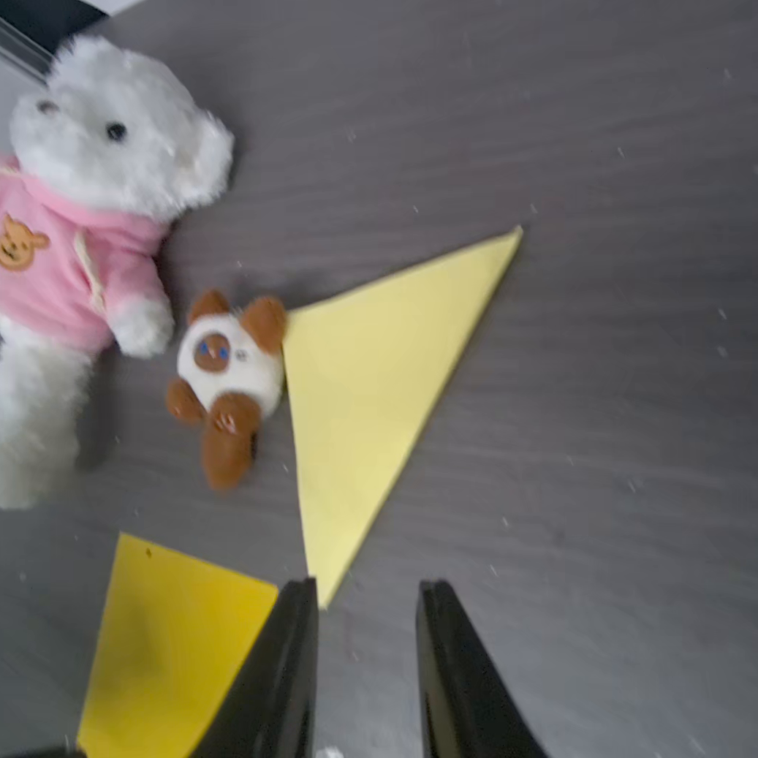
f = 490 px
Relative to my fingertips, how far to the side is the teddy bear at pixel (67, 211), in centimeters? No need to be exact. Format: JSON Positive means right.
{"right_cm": -22}
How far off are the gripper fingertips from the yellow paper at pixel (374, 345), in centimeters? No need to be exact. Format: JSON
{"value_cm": 17}
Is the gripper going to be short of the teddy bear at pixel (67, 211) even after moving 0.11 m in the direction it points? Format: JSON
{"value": true}
